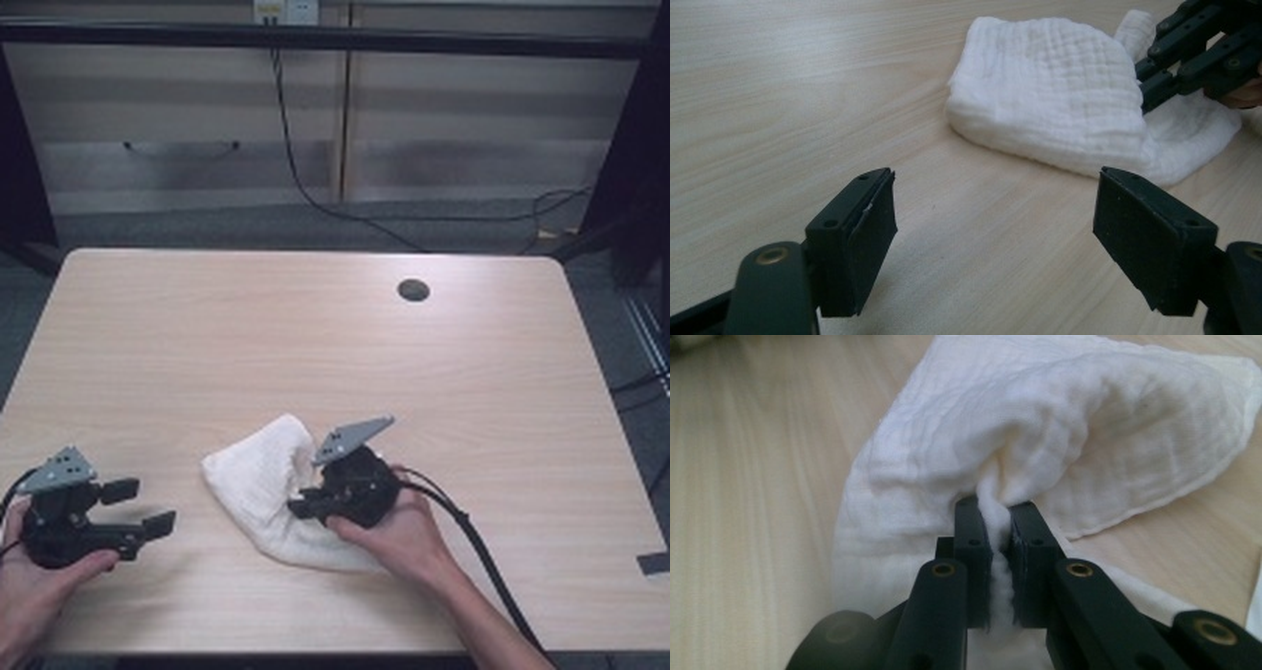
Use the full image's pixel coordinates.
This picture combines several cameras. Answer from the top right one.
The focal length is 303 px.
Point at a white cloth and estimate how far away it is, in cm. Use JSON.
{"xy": [1060, 105], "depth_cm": 17.7}
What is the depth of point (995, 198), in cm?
15.4
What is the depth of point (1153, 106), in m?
0.20
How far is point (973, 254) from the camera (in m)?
0.13
